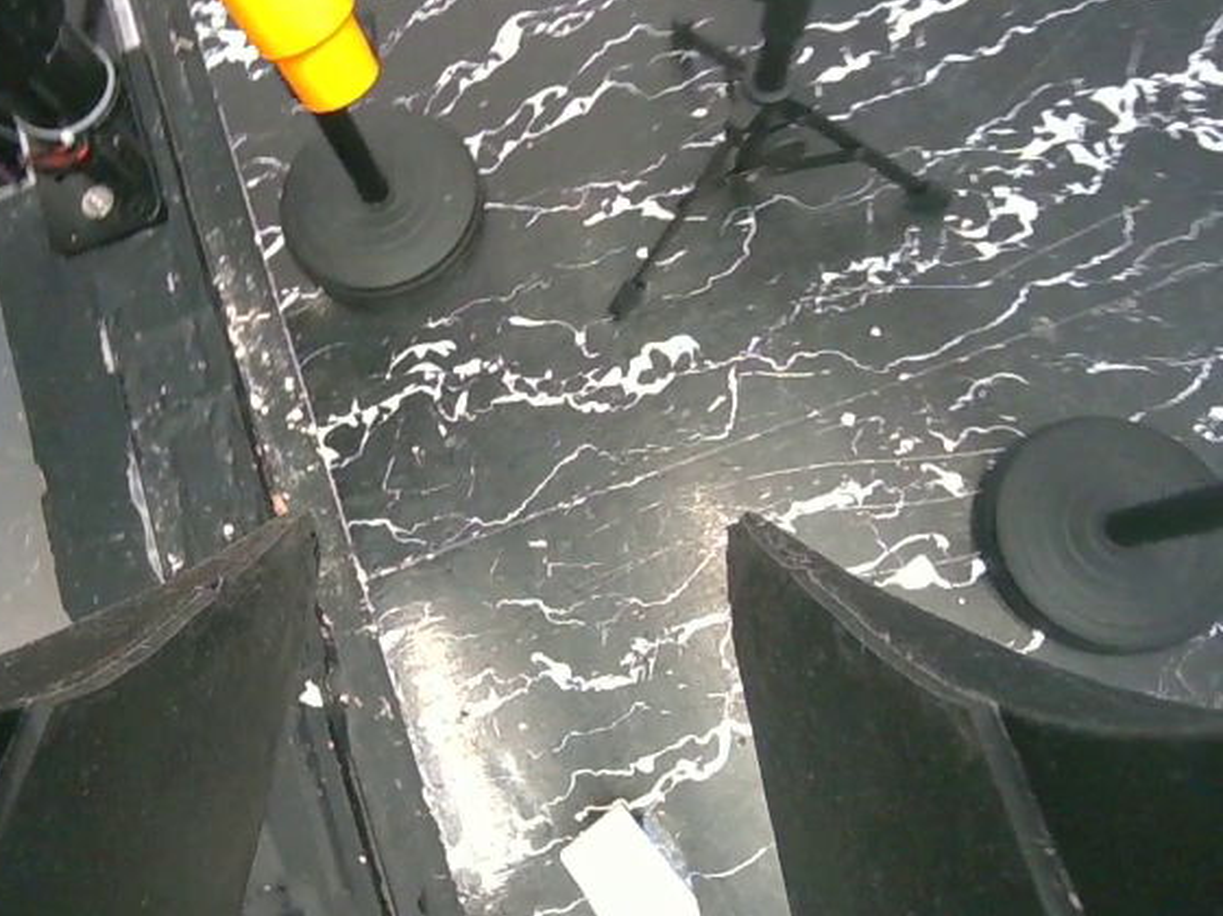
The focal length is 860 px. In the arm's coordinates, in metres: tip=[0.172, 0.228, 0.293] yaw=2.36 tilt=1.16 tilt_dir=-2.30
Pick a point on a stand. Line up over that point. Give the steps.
Stand: pixel (1099, 515)
Spot straight below the gripper: (583, 625)
Error right in the image ≈ 0.236 m
Error up in the image ≈ 0.047 m
Image right, in the arm's axes = (cos(yaw), sin(yaw)) = (cos(2.36), sin(2.36)) = (-0.710, 0.704)
Image up, in the arm's axes = (-sin(yaw), cos(yaw)) = (-0.704, -0.710)
Move = error right × image right + error up × image up = 0.236 × (-0.710, 0.704) + 0.047 × (-0.704, -0.710) = (-0.201, 0.133) m
Goal = tip + move = (0.172, 0.228) + (-0.201, 0.133) = (-0.029, 0.361) m
Length of the move = √((-0.201)² + 0.133²) = 0.241 m
Lined up before moving (within 0.02 m)? 0.241 ≥ 0.02, so no
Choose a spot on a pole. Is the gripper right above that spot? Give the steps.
Pole: pixel (1191, 511)
Spot straight below the gripper: (583, 625)
Error right in the image ≈ 0.237 m
Error up in the image ≈ 0.038 m
Image right, in the arm's axes = (cos(yaw), sin(yaw)) = (cos(2.36), sin(2.36)) = (-0.710, 0.704)
Image up, in the arm's axes = (-sin(yaw), cos(yaw)) = (-0.704, -0.710)
Move = error right × image right + error up × image up = 0.237 × (-0.710, 0.704) + 0.038 × (-0.704, -0.710) = (-0.195, 0.140) m
Goal = tip + move = (0.172, 0.228) + (-0.195, 0.140) = (-0.023, 0.368) m
Length of the move = √((-0.195)² + 0.140²) = 0.240 m
Lined up (within 0.02 m)? 0.240 ≥ 0.02, so no
